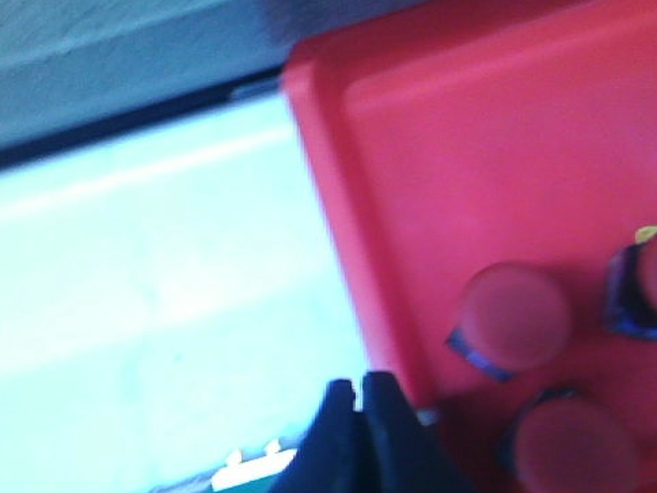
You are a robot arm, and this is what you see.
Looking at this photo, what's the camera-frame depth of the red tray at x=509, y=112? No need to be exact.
The depth is 12 in.
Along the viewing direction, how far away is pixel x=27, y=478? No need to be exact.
Looks like 12 in.
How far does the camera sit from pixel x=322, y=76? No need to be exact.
Somewhere near 12 in.
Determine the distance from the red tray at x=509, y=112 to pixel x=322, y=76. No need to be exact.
I get 4 in.
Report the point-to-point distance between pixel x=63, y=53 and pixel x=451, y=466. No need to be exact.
roughly 9 in
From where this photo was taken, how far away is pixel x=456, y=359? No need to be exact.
It's about 12 in away.
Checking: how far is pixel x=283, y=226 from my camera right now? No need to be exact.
The depth is 13 in.
